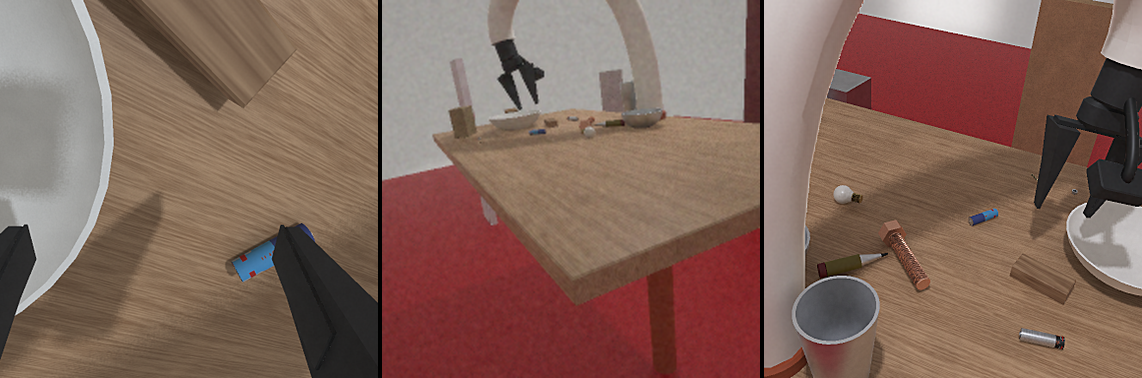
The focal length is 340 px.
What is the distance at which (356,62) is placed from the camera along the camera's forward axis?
179 millimetres

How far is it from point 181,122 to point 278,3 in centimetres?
6.8

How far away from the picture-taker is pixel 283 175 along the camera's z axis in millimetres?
200

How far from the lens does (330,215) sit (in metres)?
0.226

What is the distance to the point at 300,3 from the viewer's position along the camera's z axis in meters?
0.157

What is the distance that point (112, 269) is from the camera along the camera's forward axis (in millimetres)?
197

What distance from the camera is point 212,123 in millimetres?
172

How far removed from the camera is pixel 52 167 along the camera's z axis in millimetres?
136

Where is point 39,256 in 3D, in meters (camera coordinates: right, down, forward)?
(-0.061, 0.027, 0.136)

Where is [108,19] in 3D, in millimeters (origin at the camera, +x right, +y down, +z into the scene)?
(-33, -70, 137)

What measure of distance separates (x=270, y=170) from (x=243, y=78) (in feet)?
0.220

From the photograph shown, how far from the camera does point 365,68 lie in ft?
0.599

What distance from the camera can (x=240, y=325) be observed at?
252 mm

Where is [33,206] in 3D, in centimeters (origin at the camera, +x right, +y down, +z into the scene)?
(-6.6, 0.8, 14.2)
